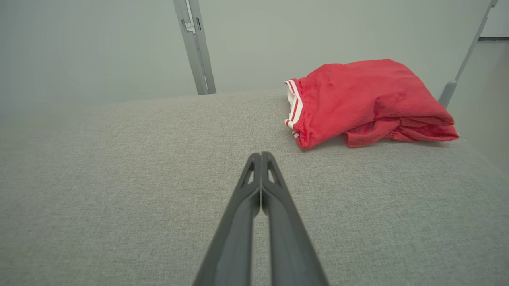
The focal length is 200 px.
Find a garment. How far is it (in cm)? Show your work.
Position in the image: (366, 101)
Opposite edges: (290, 108), (434, 98)
Apparent size = sqrt((434 - 290)**2 + (108 - 98)**2) = 144 px
Real size ~ 18.5 cm
Depth = focal length * real size / apparent size = 200 * 18.5 / 144 = 25.7 cm
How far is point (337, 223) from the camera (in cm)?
18.3
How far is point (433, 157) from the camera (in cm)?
24.3
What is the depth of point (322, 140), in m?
0.247
